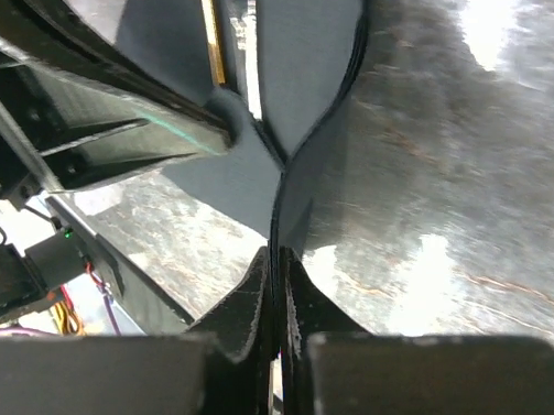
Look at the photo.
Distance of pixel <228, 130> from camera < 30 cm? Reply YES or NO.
YES
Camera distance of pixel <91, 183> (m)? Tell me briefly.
Seen from the camera, pixel <91, 183> lies at a depth of 0.203 m.
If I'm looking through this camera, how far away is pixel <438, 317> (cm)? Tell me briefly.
Along the camera's viewing axis, pixel <438, 317> is 16.8 cm out.
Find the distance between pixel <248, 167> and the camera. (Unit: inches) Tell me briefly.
Looking through the camera, pixel <248, 167> is about 8.0 in away.
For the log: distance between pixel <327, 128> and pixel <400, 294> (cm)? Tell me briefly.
The actual distance between pixel <327, 128> and pixel <400, 294> is close to 7.5 cm.
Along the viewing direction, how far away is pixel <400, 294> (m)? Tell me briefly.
The depth of pixel <400, 294> is 0.178 m.
